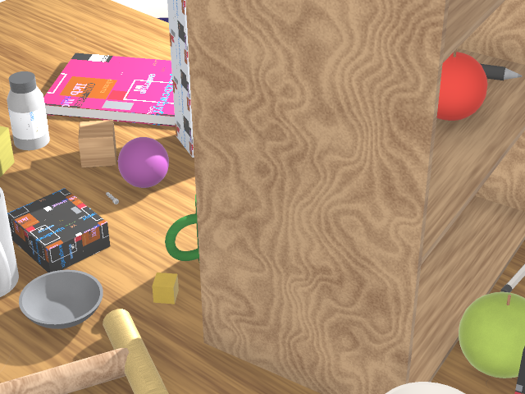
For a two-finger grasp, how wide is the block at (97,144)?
about 1.6 inches
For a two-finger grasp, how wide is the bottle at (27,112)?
about 1.6 inches
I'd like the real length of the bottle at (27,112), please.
about 3.7 inches
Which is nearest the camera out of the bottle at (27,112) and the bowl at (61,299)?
the bowl
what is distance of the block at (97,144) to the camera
about 46.1 inches
